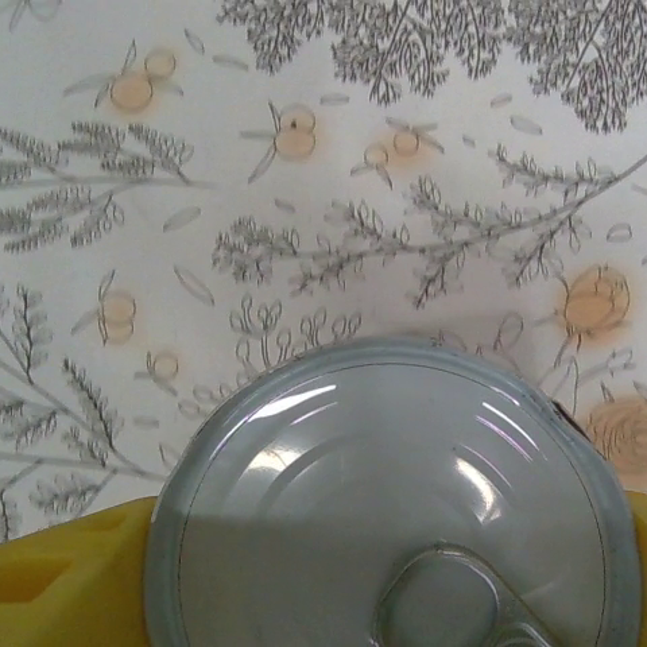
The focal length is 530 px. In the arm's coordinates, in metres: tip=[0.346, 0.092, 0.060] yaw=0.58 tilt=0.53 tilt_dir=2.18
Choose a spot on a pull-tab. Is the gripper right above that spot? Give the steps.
Pull-tab: at (448, 599)
Spot straight below the gripper: (388, 523)
Offset right in the image ~ 0.009 m
Offset up in the image ~ -0.007 m
Image right, in the arm's axes = (cos(yaw), sin(yaw)) = (cos(0.58), sin(0.58)) = (0.836, 0.548)
Image up, in the arm's axes = (-sin(yaw), cos(yaw)) = (-0.548, 0.836)
Move = offset right * image right + offset up * image up = 0.009 * (0.836, 0.548) + (-0.007) * (-0.548, 0.836) = (0.011, -0.001) m
Target = tip + move = (0.346, 0.092) + (0.011, -0.001) = (0.357, 0.091) m
Length of the move = sqrt(0.011**2 + (-0.001)**2) = 0.011 m
Lined up (within 0.02 m)? 0.011 < 0.02, so yes
